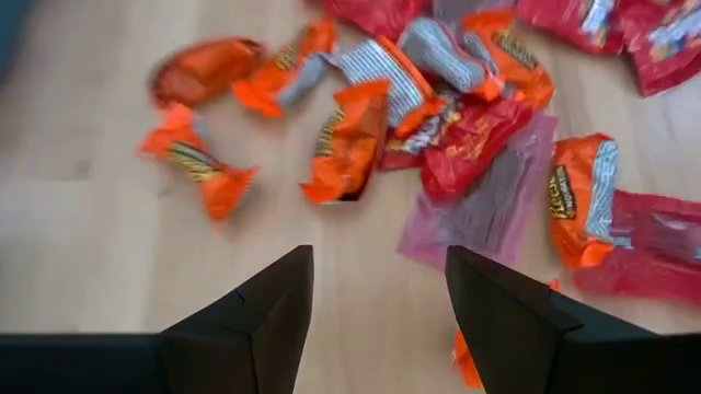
How far is the red wrapper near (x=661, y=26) from the closed-fingertip point along each camera axis (x right, y up, z forward)? Report x, y, z in cm, measured from the fingertips. Answer: 18.1, 12.7, 10.8
